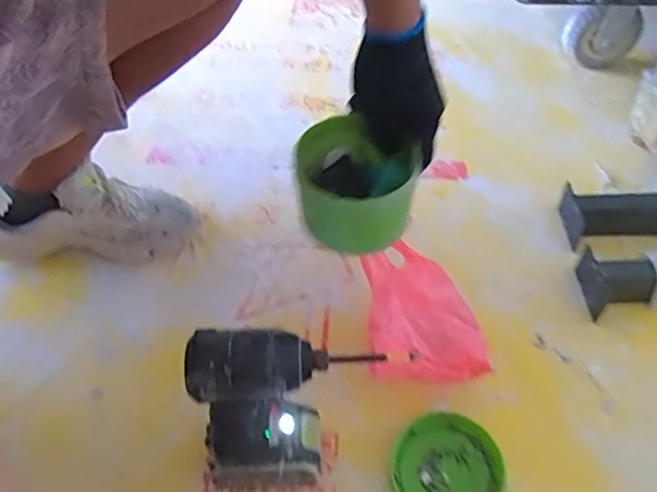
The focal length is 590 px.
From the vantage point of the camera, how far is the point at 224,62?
108.4 centimetres

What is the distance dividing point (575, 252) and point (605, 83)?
1.349 feet

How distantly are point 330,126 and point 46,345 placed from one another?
1.405ft

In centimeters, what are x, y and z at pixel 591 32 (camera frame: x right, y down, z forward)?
(47.6, -38.7, 103.8)

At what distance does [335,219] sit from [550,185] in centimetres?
50.2

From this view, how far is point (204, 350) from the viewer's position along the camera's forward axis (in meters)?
0.468

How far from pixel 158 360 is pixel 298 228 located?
0.267 metres

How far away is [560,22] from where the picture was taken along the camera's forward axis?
107.3cm

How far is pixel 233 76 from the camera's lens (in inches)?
41.82

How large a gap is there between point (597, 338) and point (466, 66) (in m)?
0.577

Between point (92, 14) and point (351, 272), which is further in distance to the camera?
point (351, 272)

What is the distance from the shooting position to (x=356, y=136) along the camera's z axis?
589 mm

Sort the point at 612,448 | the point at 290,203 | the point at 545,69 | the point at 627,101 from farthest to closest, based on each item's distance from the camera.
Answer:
the point at 545,69 > the point at 627,101 > the point at 290,203 > the point at 612,448

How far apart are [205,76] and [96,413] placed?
2.070 feet

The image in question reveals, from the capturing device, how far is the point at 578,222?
81.1 cm

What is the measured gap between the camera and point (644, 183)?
832 mm

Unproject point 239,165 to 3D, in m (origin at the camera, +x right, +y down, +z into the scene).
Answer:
(-0.140, -0.127, 0.924)

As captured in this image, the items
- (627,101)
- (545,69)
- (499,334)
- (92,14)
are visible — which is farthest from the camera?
(545,69)

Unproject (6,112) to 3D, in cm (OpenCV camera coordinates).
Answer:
(-25.8, -10.7, 47.7)

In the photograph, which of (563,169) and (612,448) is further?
(563,169)

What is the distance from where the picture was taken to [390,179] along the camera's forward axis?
55.9 centimetres

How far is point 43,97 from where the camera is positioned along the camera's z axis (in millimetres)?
496
